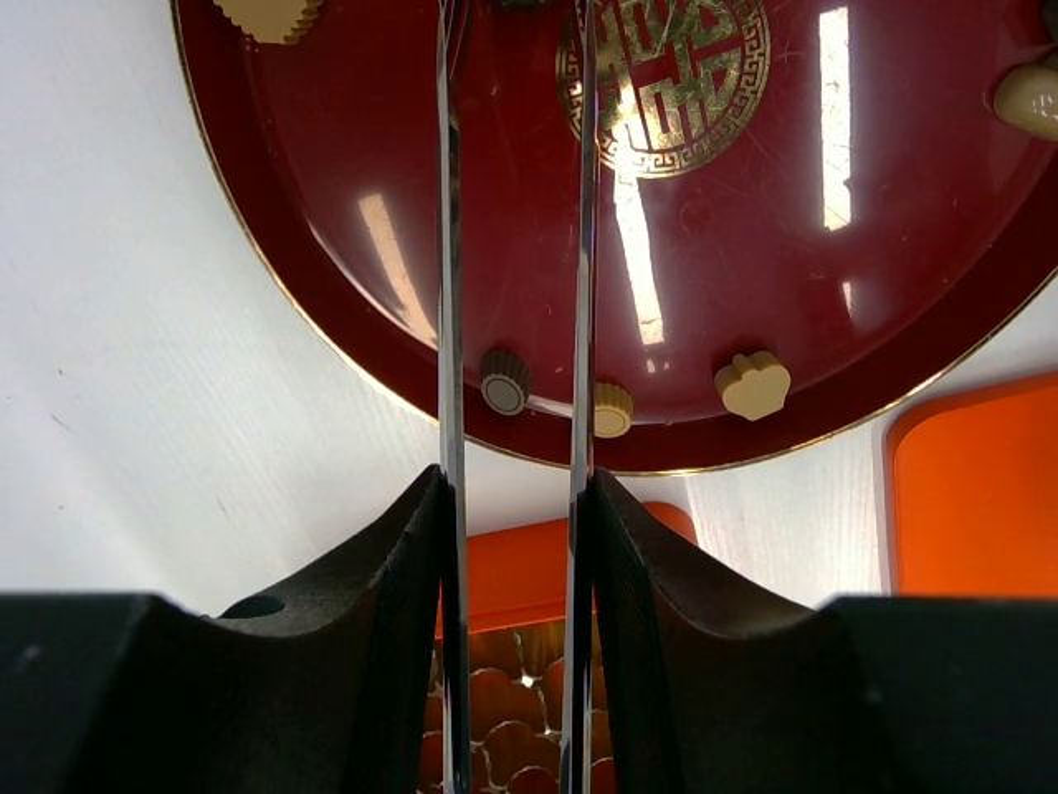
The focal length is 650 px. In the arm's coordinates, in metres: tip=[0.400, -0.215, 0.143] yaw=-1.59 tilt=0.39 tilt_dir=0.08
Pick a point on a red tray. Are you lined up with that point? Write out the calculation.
Red tray: pixel (832, 207)
Going straight down, the gripper lands at: (531, 300)
Gap right in the image ≈ 0.108 m
Gap up in the image ≈ 0.038 m
Image right, in the arm's axes = (cos(yaw), sin(yaw)) = (cos(-1.59), sin(-1.59)) = (-0.019, -1.000)
Image up, in the arm's axes = (-sin(yaw), cos(yaw)) = (1.000, -0.019)
Move = gap right × image right + gap up × image up = 0.108 × (-0.019, -1.000) + 0.038 × (1.000, -0.019) = (0.036, -0.109) m
Goal = tip + move = (0.400, -0.215) + (0.036, -0.109) = (0.436, -0.324) m
Length of the move = √(0.036² + (-0.109)²) = 0.115 m
Lined up (within 0.02 m)? 0.115 ≥ 0.02, so no
